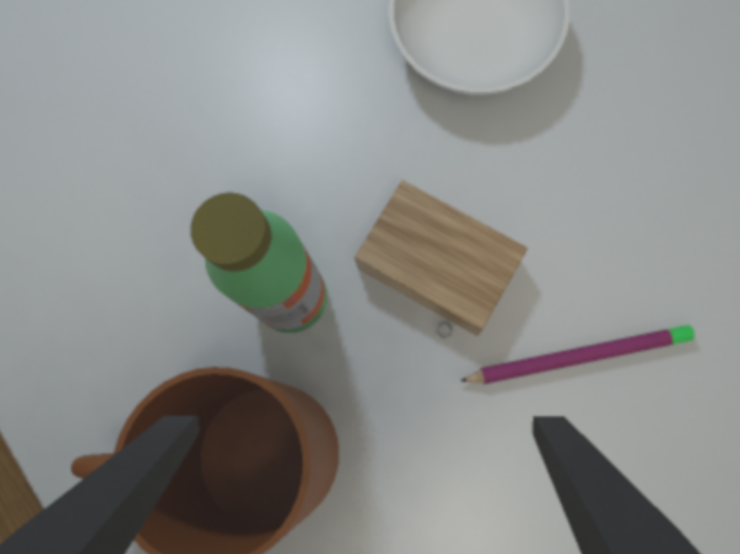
the bowl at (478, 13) left or right of hand: right
lateral gap from the jaws to the mug: 8.7cm left
horizontal and vertical gripper correction for the bottle at (259, 262): 5.1cm left, 1.8cm up
jaws-to-block translation: 3.2cm right, 0.4cm up, 21.3cm forward
hand-cam up/down offset from the tool axis to the mug: 11.5cm down
lateral gap from the jaws to the pen: 11.5cm right
the spot at (340, 277) left/right from fingers: 2.7cm left
